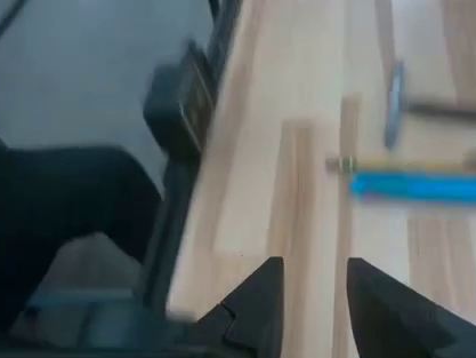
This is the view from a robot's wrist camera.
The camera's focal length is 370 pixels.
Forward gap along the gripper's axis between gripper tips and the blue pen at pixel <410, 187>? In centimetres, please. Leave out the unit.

13

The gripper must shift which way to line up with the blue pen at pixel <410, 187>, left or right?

right

